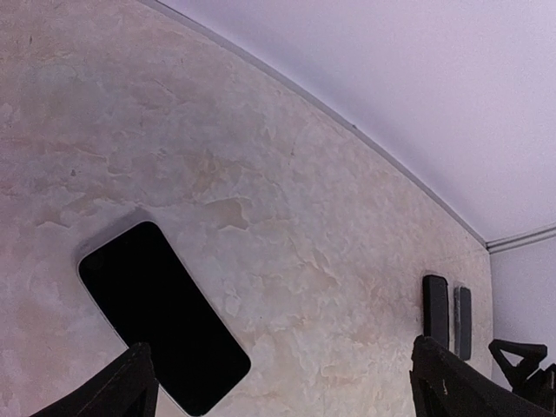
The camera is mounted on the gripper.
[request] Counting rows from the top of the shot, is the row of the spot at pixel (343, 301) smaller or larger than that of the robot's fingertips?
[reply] smaller
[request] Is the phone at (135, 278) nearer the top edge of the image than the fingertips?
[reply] yes
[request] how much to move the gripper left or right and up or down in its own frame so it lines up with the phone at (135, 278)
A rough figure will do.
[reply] 10 centimetres to the left / 4 centimetres down
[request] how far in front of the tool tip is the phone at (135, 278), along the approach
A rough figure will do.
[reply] roughly 9 centimetres
